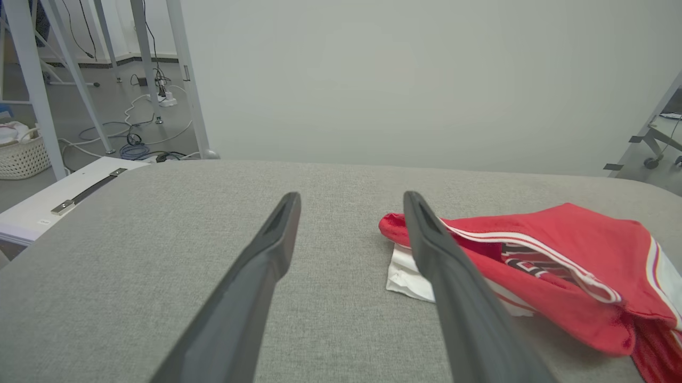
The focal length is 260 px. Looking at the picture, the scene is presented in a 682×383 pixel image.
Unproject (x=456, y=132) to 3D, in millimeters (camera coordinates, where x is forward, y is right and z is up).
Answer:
(666, 300, 131)

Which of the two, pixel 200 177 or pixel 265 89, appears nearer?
pixel 200 177

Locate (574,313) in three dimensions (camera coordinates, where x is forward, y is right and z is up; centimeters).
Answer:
(18.4, 17.5, -9.8)

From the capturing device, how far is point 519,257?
22.0 centimetres

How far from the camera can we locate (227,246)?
0.898ft

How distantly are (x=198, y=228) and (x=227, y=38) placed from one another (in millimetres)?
441

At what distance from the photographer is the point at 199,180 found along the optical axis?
0.38m

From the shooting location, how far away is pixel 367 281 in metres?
0.25

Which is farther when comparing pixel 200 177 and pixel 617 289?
pixel 200 177

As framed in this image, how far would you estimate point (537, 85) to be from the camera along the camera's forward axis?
1.964ft

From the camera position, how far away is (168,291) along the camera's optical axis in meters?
0.23

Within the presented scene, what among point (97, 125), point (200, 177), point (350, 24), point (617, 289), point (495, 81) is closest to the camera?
point (617, 289)

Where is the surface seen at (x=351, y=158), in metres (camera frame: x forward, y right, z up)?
(0.709, 0.031, 0.068)

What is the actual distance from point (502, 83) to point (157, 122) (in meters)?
1.60

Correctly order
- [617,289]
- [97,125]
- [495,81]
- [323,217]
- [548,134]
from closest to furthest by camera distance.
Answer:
[617,289] < [323,217] < [495,81] < [548,134] < [97,125]

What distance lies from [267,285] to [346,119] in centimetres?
60.4

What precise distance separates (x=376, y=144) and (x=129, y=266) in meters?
0.56

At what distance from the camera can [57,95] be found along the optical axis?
1693 millimetres

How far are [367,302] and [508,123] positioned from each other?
64.0cm

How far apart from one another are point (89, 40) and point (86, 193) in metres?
2.44

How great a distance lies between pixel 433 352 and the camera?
0.659 feet

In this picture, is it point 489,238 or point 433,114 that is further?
point 433,114

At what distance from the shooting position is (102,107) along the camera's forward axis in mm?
1560
